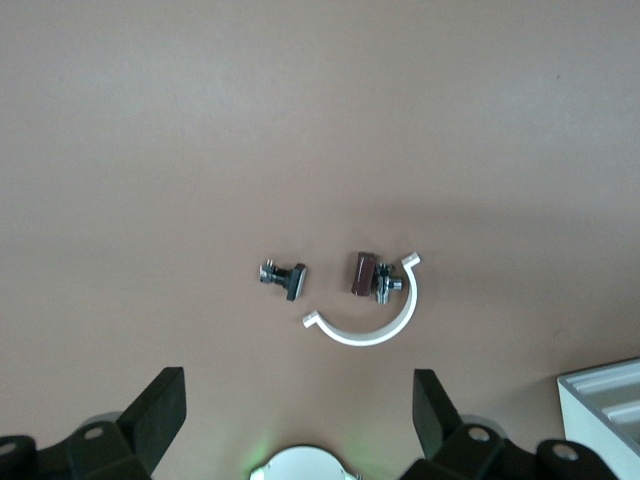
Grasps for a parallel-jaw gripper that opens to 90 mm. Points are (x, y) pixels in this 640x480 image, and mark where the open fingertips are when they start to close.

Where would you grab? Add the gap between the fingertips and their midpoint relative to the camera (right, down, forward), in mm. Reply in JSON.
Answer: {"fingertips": [[288, 303], [291, 256]], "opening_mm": 74, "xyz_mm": [-49, 54, 583]}

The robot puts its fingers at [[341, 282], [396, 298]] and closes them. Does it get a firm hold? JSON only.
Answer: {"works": true}

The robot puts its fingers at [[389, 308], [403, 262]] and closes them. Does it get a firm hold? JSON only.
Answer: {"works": false, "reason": "blocked"}

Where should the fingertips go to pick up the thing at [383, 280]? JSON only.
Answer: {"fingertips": [[350, 261], [393, 294]]}

